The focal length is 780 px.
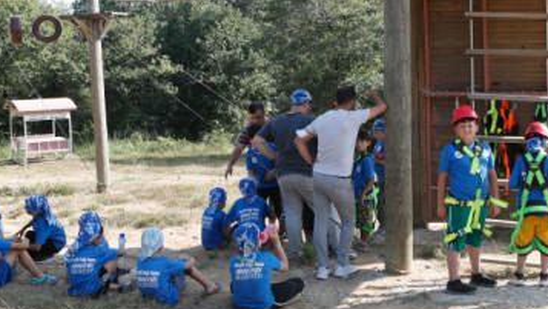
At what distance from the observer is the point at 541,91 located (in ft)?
33.1

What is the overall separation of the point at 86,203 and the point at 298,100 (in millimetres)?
7134

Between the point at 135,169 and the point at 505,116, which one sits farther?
the point at 135,169

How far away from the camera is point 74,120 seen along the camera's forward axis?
124 feet

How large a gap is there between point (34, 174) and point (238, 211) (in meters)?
14.5

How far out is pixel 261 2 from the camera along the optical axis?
93.3 feet

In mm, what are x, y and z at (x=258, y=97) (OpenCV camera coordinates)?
(-710, -2665, 36452)

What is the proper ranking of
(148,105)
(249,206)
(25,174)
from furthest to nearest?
(148,105)
(25,174)
(249,206)

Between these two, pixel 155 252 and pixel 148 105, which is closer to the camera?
pixel 155 252

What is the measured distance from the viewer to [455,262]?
7349 millimetres

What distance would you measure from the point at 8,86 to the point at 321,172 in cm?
3101

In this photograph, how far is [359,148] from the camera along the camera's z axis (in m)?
9.00

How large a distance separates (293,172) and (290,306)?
167 centimetres

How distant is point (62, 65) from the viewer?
36471 mm

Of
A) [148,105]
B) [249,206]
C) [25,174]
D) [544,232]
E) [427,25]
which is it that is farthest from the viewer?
[148,105]

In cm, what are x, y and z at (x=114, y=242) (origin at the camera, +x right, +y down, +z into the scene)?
(-213, 116, 1067)

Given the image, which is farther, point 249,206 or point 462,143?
point 249,206

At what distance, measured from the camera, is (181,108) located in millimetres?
38745

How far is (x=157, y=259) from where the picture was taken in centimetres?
732

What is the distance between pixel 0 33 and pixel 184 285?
29.0m

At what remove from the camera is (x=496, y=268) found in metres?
8.20

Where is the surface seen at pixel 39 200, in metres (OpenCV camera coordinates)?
(-2.68, 0.52, 9.13)

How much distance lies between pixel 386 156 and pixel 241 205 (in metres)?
1.73
